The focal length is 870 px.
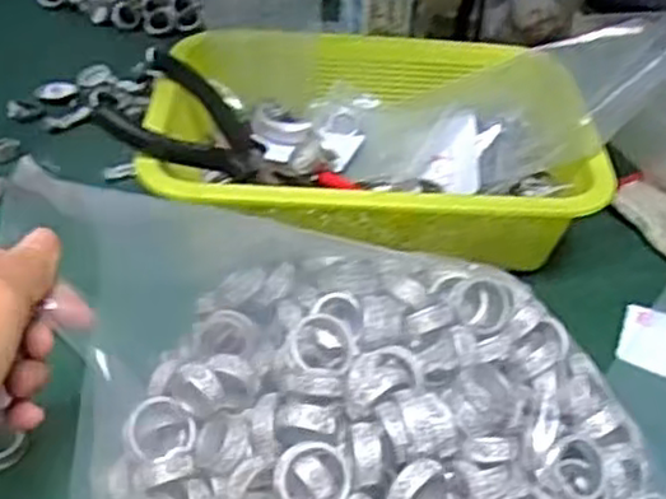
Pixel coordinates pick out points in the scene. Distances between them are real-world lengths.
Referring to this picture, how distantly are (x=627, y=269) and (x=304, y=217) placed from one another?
204mm

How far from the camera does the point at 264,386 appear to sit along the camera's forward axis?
1.118 ft

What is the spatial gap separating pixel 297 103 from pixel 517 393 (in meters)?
0.316

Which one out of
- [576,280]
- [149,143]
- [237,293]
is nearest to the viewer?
[237,293]

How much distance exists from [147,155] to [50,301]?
0.177m

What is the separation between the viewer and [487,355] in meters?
0.360

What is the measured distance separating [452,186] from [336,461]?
0.797ft

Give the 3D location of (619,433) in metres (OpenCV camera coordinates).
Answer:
(0.127, 0.082, 0.384)

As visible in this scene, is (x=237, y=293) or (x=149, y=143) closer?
(x=237, y=293)

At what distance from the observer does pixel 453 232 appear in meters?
0.512

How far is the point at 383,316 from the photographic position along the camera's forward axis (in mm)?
351

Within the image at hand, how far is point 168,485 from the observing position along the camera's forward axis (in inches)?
12.62

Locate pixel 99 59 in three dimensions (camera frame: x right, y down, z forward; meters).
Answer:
(-0.189, -0.154, 0.704)

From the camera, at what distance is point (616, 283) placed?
1.745 feet

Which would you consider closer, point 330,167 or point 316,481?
point 316,481

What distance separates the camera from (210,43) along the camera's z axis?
600 millimetres

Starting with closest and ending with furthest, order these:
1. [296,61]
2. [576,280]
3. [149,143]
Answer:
[149,143], [576,280], [296,61]

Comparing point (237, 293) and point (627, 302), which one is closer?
point (237, 293)

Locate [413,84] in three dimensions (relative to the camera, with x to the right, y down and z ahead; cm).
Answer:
(5.8, -11.8, 62.3)

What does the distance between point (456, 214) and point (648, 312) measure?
12.7 cm

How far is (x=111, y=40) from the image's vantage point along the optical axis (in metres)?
0.729

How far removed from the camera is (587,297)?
0.523 m

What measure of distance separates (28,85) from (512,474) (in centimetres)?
51.5
